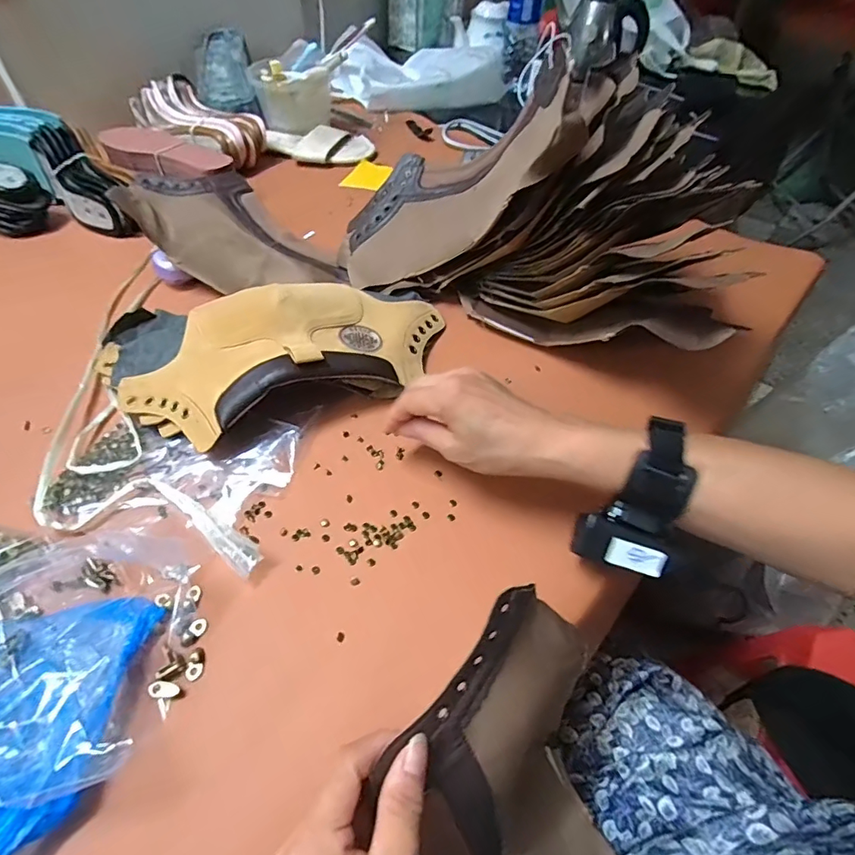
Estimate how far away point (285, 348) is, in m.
0.397
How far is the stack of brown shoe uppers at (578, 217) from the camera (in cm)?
44.8
